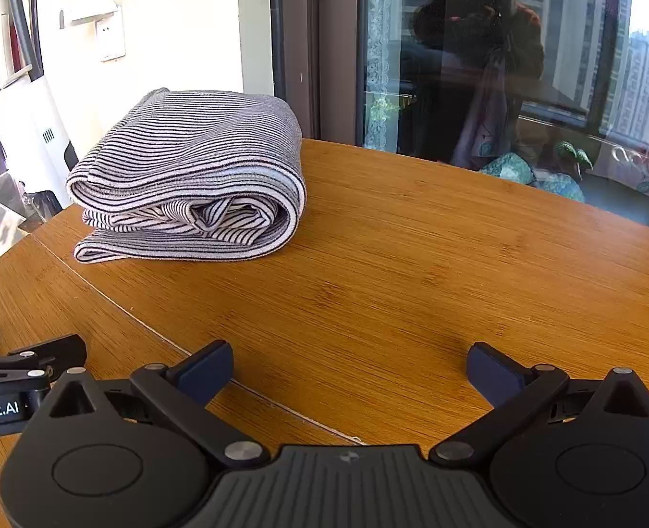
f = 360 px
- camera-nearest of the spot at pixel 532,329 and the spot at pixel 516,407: the spot at pixel 516,407
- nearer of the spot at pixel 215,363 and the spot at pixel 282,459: the spot at pixel 282,459
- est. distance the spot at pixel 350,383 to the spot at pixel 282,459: 9.2 centimeters
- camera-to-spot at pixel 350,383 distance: 14.3 centimeters
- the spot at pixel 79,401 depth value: 6.6 centimeters
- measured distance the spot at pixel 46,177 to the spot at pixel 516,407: 78.8 centimeters
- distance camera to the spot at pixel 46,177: 53.8 centimeters
